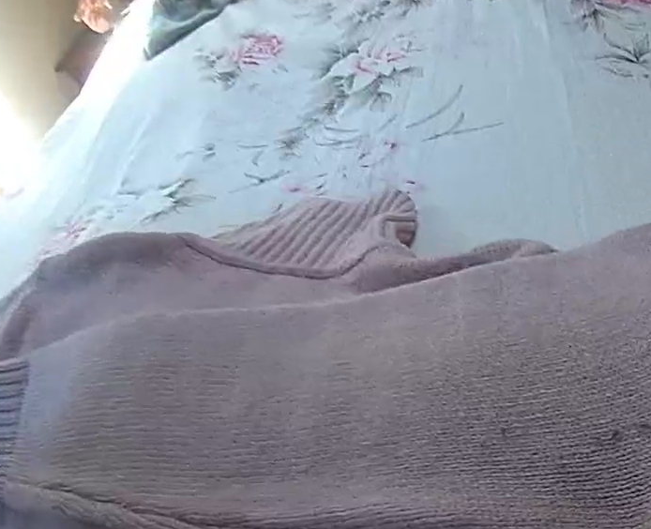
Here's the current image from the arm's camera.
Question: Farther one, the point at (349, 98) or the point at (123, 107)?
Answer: the point at (123, 107)

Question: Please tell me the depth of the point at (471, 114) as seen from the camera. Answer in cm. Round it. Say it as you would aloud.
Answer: fifty-two centimetres

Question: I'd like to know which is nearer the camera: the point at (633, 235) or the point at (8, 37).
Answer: the point at (633, 235)

